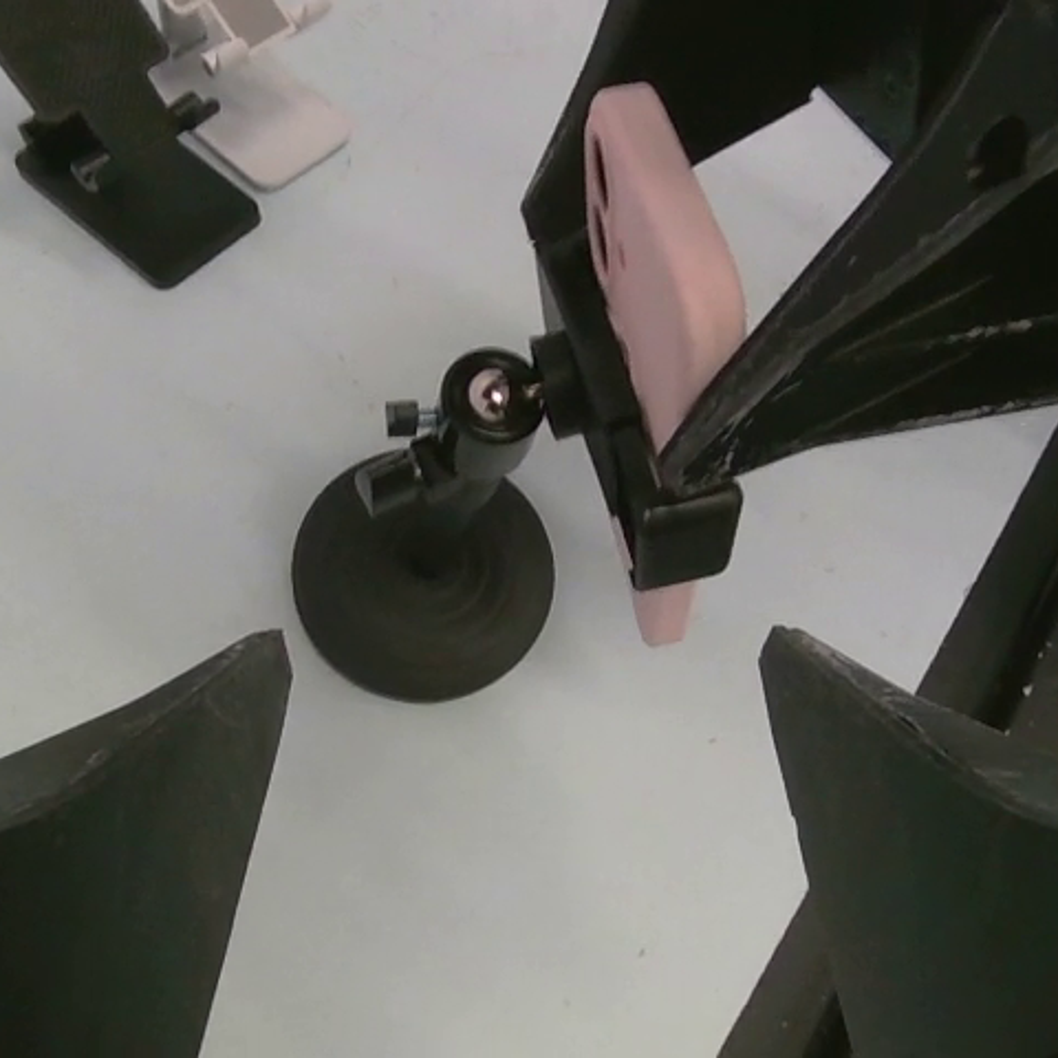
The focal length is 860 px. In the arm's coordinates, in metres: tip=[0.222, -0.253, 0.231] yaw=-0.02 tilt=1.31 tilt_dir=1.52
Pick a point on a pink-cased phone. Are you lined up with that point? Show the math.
Pink-cased phone: pixel (666, 270)
Going straight down, the gripper lands at: (472, 803)
Gap right in the picture ≈ 0.024 m
Gap up in the picture ≈ 0.062 m
Picture right, in the arm's axes = (cos(yaw), sin(yaw)) = (cos(-0.02), sin(-0.02)) = (1.000, -0.020)
Picture up, in the arm's axes = (-sin(yaw), cos(yaw)) = (0.020, 1.000)
Move = gap right × picture right + gap up × picture up = 0.024 × (1.000, -0.020) + 0.062 × (0.020, 1.000) = (0.025, 0.062) m
Target = tip + move = (0.222, -0.253) + (0.025, 0.062) = (0.247, -0.191) m
Distance to move = √(0.025² + 0.062²) = 0.067 m
Lined up (within 0.02 m)? 0.067 ≥ 0.02, so no
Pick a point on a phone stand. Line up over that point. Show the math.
Phone stand: pixel (102, 153)
Going straight down, the gripper lands at: (472, 803)
Gap right in the picture ≈ -0.177 m
Gap up in the picture ≈ 0.273 m
Picture right, in the arm's axes = (cos(yaw), sin(yaw)) = (cos(-0.02), sin(-0.02)) = (1.000, -0.020)
Picture up, in the arm's axes = (-sin(yaw), cos(yaw)) = (0.020, 1.000)
Move = gap right × picture right + gap up × picture up = -0.177 × (1.000, -0.020) + 0.273 × (0.020, 1.000) = (-0.172, 0.277) m
Target = tip + move = (0.222, -0.253) + (-0.172, 0.277) = (0.050, 0.024) m
Distance to move = √((-0.172)² + 0.277²) = 0.326 m
Lined up before moving (within 0.02 m)? 0.326 ≥ 0.02, so no
